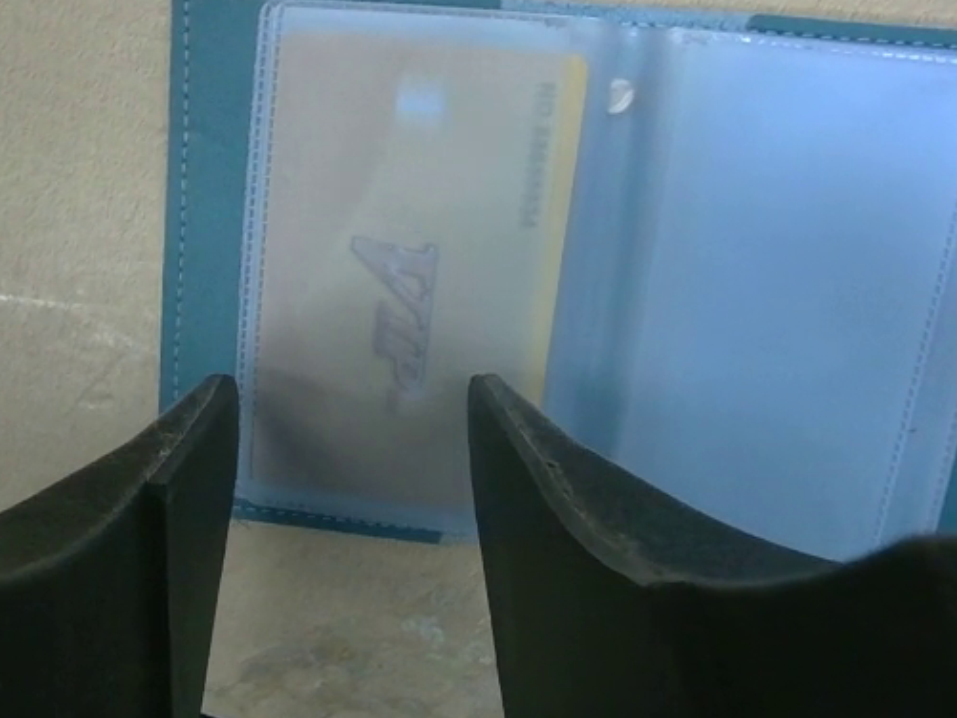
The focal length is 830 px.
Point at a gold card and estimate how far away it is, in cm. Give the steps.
Pixel: (426, 123)
Edges: (378, 508), (435, 36)
Apparent span = sqrt((435 - 378)^2 + (508 - 36)^2) = 475 px
Actual span ≈ 9.3 cm
Distance = focal length * actual span / apparent span = 830 * 9.3 / 475 = 16.3 cm
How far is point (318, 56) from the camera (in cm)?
15.3
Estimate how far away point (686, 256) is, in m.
0.15
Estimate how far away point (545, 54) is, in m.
0.15
